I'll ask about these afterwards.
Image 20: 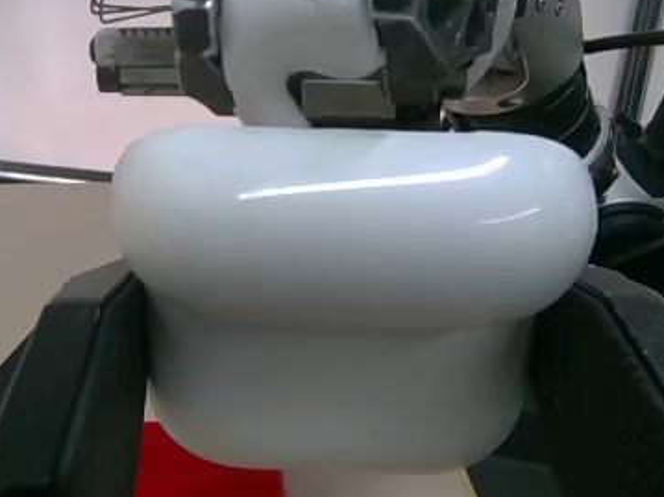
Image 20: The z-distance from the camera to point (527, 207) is 77 millimetres.
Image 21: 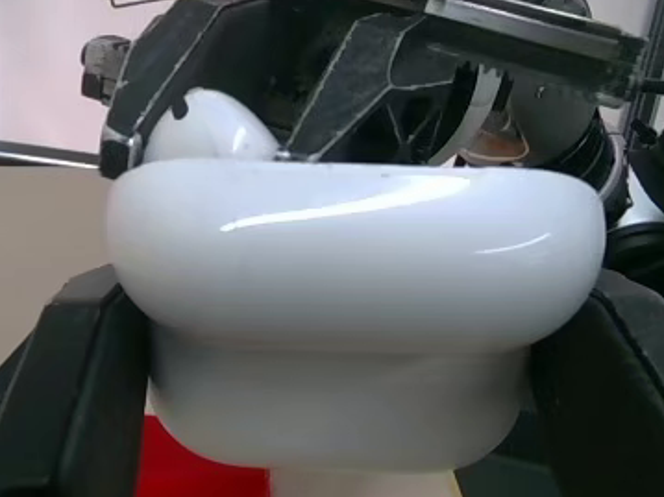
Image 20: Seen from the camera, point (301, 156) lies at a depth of 80 millimetres.
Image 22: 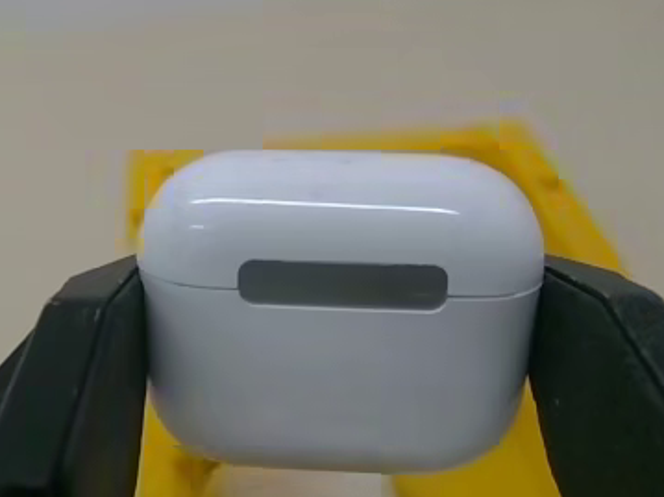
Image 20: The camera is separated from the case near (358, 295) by 80 millimetres.
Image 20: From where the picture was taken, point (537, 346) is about 96 millimetres away.
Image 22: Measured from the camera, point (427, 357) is 87 millimetres away.
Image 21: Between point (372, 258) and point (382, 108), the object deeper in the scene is point (382, 108).
